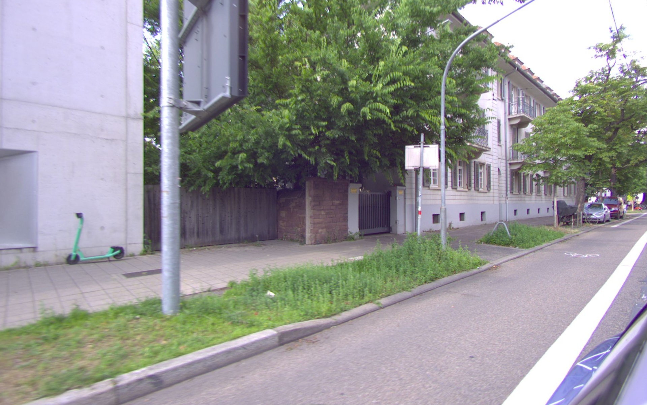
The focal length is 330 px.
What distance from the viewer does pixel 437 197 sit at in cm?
1683

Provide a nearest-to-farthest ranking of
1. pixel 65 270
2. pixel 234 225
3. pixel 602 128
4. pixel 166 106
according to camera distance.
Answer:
pixel 166 106 → pixel 65 270 → pixel 234 225 → pixel 602 128

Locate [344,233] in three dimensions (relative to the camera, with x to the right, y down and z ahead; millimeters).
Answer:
(904, 1190, 12090)

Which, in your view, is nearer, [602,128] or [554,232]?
[554,232]

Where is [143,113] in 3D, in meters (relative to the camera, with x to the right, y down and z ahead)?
(-3.95, -1.84, 7.51)

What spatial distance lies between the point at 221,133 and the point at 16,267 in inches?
213

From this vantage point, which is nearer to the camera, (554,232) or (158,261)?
(158,261)

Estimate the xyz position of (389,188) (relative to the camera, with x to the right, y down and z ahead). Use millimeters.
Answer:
(3098, -443, 14730)

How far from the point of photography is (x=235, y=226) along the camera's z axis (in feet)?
38.3

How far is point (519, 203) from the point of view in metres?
26.2

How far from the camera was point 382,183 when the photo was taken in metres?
15.9

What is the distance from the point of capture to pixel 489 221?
70.0 ft

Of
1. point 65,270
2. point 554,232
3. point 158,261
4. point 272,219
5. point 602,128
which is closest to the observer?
point 65,270

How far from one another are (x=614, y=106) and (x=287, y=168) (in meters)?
21.9

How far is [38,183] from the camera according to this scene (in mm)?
7669

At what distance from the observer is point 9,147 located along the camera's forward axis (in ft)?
24.1

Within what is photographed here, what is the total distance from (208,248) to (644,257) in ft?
40.6

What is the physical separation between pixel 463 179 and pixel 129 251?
54.8 feet

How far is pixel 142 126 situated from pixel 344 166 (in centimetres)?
575

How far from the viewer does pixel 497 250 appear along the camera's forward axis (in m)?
10.4

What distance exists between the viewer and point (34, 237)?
7.62 metres

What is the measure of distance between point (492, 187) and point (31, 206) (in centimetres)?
2266

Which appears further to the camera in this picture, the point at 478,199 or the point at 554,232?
the point at 478,199
